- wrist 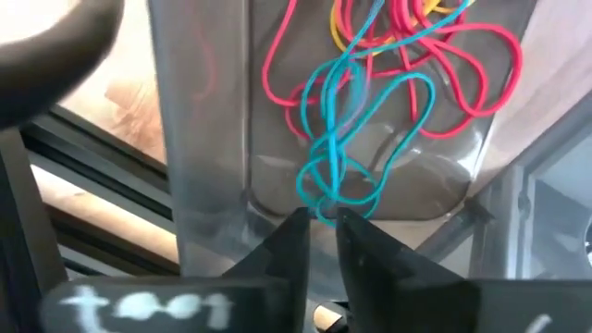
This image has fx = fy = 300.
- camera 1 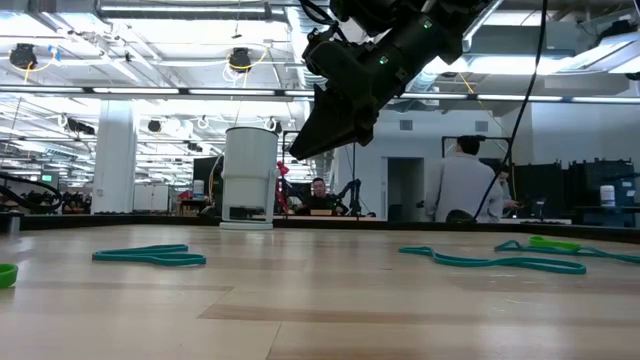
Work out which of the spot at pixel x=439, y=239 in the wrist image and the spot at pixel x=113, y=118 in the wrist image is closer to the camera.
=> The spot at pixel x=113, y=118 in the wrist image.
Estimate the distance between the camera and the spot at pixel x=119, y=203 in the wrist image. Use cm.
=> Approximately 13.5 centimeters.
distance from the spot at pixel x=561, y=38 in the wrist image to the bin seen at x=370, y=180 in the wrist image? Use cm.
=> Approximately 10.6 centimeters.
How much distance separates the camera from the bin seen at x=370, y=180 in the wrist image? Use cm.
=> Approximately 15.9 centimeters.
